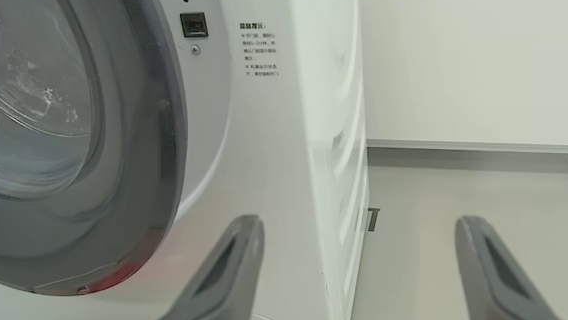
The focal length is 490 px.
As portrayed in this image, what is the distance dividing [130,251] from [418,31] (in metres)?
0.684

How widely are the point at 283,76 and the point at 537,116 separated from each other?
0.713 metres

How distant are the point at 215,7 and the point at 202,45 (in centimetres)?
3.5

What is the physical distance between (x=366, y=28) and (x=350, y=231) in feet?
1.492

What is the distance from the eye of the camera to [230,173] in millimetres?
470

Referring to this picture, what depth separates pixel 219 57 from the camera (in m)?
0.443

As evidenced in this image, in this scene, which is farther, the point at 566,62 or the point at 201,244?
the point at 566,62

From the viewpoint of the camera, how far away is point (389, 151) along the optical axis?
1.170 meters

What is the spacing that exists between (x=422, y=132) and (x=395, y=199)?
0.154 meters

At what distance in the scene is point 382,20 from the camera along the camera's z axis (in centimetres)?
93.4

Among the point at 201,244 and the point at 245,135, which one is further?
the point at 201,244

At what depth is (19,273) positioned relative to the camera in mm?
510

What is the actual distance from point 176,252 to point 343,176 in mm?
223

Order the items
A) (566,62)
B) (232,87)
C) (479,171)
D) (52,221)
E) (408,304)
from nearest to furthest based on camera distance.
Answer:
1. (232,87)
2. (52,221)
3. (408,304)
4. (566,62)
5. (479,171)

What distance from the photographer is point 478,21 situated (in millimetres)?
888

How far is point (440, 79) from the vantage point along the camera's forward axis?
0.951 m

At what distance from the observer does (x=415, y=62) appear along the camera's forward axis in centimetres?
95.1

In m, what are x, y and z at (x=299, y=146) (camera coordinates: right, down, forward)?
(0.013, -0.012, 0.443)

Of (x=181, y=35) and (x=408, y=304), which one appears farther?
(x=408, y=304)

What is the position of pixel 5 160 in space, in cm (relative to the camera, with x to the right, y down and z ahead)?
(-29.1, 0.2, 54.5)

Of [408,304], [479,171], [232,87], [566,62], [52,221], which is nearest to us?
[232,87]

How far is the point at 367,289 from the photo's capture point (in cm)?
74.9

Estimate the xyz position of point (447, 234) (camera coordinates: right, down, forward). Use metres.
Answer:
(0.291, 0.132, 0.846)
